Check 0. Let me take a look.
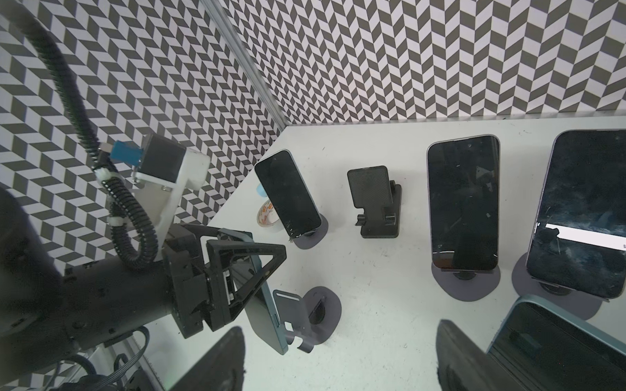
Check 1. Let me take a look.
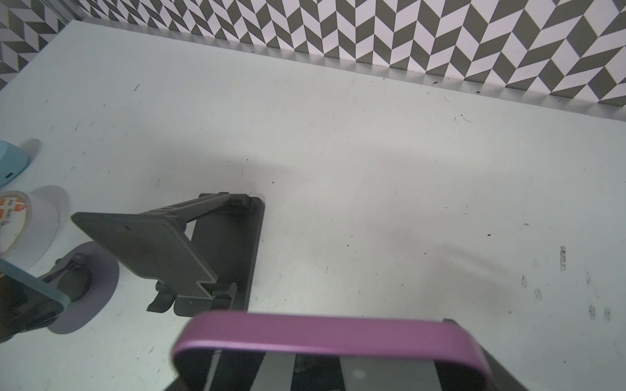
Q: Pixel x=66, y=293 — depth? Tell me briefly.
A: 236mm.
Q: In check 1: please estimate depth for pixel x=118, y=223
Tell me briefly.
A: About 144mm.
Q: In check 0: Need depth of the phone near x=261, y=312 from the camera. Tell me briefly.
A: Approximately 251mm.
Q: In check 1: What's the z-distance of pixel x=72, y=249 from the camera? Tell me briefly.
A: Somewhere near 277mm.
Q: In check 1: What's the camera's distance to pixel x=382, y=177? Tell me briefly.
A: Roughly 245mm.
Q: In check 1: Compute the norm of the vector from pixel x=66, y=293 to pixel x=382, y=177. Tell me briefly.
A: Best guess: 328mm.
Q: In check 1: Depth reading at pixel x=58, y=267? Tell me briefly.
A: Estimated at 268mm.
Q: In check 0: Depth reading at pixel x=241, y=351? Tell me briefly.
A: The depth is 84mm.
